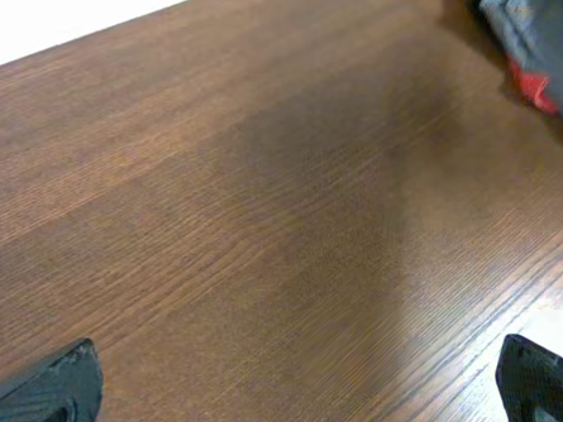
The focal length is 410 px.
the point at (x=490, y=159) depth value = 38 cm.
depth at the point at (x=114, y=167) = 32 cm.
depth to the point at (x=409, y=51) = 43 cm.
